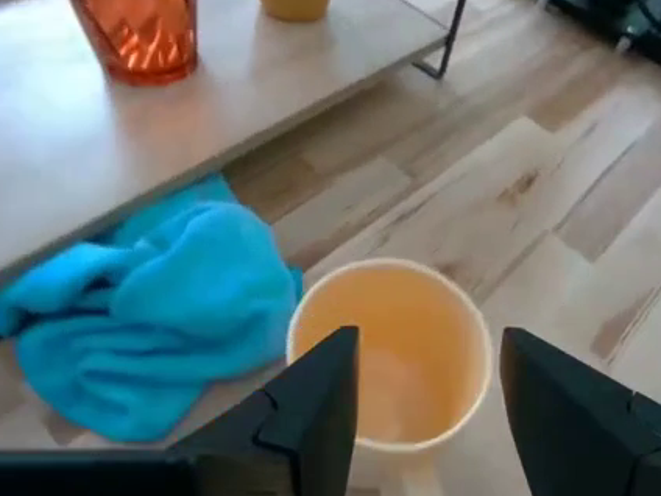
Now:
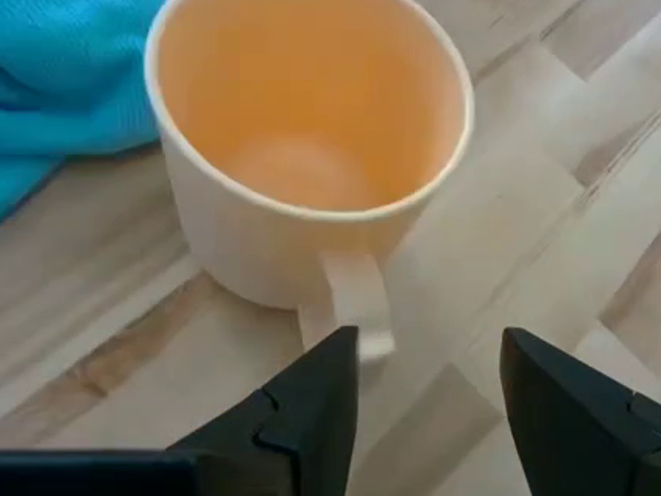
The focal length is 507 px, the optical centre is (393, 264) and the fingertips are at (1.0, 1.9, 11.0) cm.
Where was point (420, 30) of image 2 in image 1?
[454, 301]
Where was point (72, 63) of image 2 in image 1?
[222, 322]
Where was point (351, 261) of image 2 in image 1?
[418, 475]
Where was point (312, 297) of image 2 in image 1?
[391, 488]
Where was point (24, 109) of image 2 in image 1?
[187, 353]
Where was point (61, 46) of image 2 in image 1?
[217, 315]
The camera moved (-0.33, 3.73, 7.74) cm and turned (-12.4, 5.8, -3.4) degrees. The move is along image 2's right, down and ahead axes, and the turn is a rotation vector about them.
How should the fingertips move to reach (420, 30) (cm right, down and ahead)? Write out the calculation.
Match in image 1: (454, 301)
Lens distortion: small
With the camera's turn undone = (454, 301) rotated by (12.4, -5.8, 3.4) degrees = (403, 193)
Parallax in y = 193 - 30 = 163 px
Pixels from centre = 193 - 264 = -71 px
Depth = (focal length * move down - pixels from centre * move ahead) / parallax = (507 * 3.73 - (-71) * 7.74) / 163 = (1891.11 - (-549.54)) / 163 = 2440.65 / 163 = 15.0 cm
Right of the camera = (x - centre x) * depth / focal length = (420 - 393) * 15.0 / 507 = 0.8 cm
Down from the camera = (y - centre y) * depth / focal length = (30 - 264) * 15.0 / 507 = -6.9 cm
Offset = (right, down, depth) - fingertips = (0.8, -6.9, 15.0) - (1.0, 1.9, 11.0) = (-0.2, -8.8, 4.0) cm
Between the fingers? no
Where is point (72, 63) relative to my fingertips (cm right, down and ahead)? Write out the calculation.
Match in image 1: (222, 322)
Lens distortion: small
With the camera's turn undone = (222, 322) rotated by (12.4, -5.8, 3.4) degrees = (162, 200)
Parallax in y = 200 - 63 = 137 px
Pixels from centre = 200 - 264 = -64 px
Depth = (focal length * move down - pixels from centre * move ahead) / parallax = (507 * 3.73 - (-64) * 7.74) / 137 = (1891.11 - (-495.36)) / 137 = 2386.47 / 137 = 17.4 cm
Right of the camera ~ -11.2 cm
Down from the camera ~ -7.0 cm
Offset = (right, down, depth) - fingertips = (-11.2, -7.0, 17.4) - (1.0, 1.9, 11.0) = (-12.2, -8.9, 6.4) cm
Between the fingers? no
